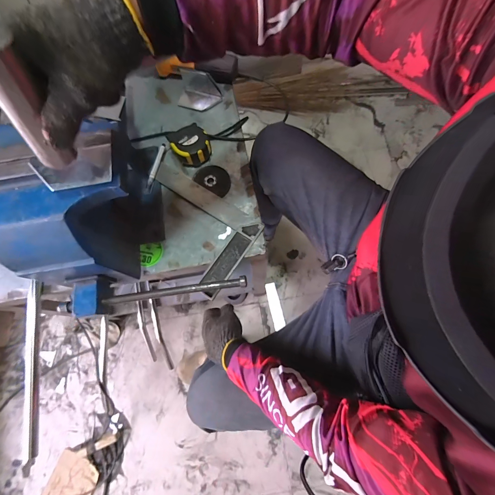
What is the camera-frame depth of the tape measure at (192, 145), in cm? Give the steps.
Edges: (182, 127), (198, 167)
Physical size across the line of sight ≈ 9.8 cm
Size in pixels = √((198 − 182)² + (167 − 127)²) = 43 px
Focal length ≈ 270 px
Distance from the camera = focal length × physical size / size in pixels = 270 × 9.8 / 43 = 61.5 cm
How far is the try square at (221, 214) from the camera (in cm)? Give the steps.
Edges: (157, 173), (256, 241)
Physical size across the line of sight ≈ 25.7 cm
Size in pixels = √((256 − 157)² + (241 − 173)²) = 120 px
Distance from the camera = focal length × physical size / size in pixels = 270 × 25.7 / 120 = 57.8 cm
